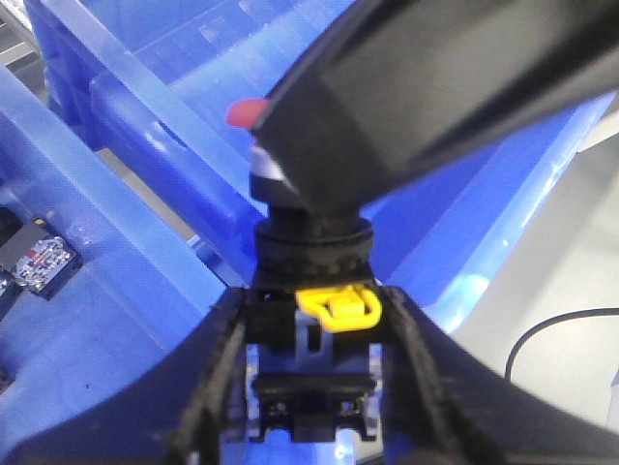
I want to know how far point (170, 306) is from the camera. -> about 240 millimetres
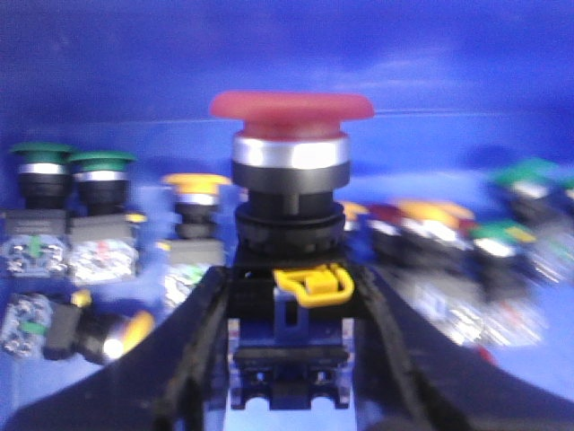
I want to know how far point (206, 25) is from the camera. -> about 169 millimetres
